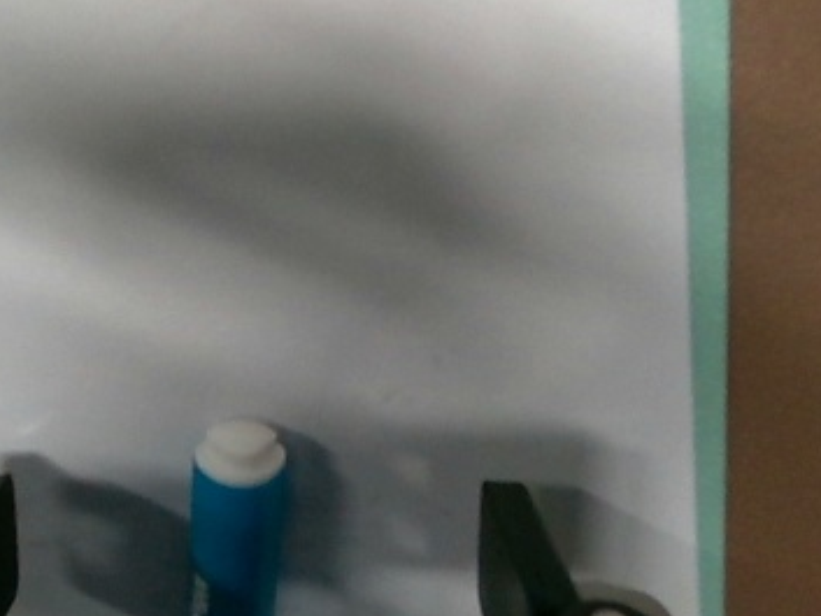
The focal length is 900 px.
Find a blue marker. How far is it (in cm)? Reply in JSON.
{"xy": [238, 577], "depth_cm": 15.1}
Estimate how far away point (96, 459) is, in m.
0.161
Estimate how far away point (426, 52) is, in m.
0.146
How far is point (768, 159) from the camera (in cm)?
15.0
